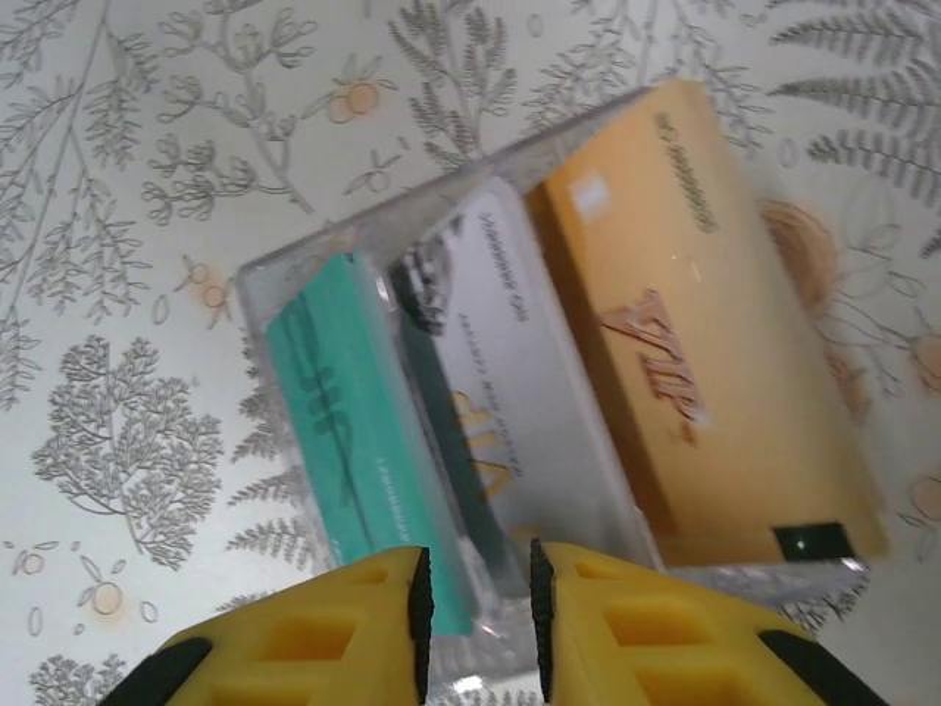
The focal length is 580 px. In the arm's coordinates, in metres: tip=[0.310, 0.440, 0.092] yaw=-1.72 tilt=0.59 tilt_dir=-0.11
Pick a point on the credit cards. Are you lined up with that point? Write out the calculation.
Credit cards: at (706, 339)
Where the gripper would land: (484, 534)
Offset right in the image ≈ 0.044 m
Offset up in the image ≈ 0.040 m
Image right, in the arm's axes = (cos(yaw), sin(yaw)) = (cos(-1.72), sin(-1.72)) = (-0.149, -0.989)
Image up, in the arm's axes = (-sin(yaw), cos(yaw)) = (0.989, -0.149)
Move = offset right * image right + offset up * image up = 0.044 * (-0.149, -0.989) + 0.040 * (0.989, -0.149) = (0.033, -0.049) m
Target = tip + move = (0.310, 0.440) + (0.033, -0.049) = (0.343, 0.391) m
Length of the move = sqrt(0.033^2 + (-0.049)^2) = 0.059 m
Lined up (within 0.02 m)? 0.059 >= 0.02, so no
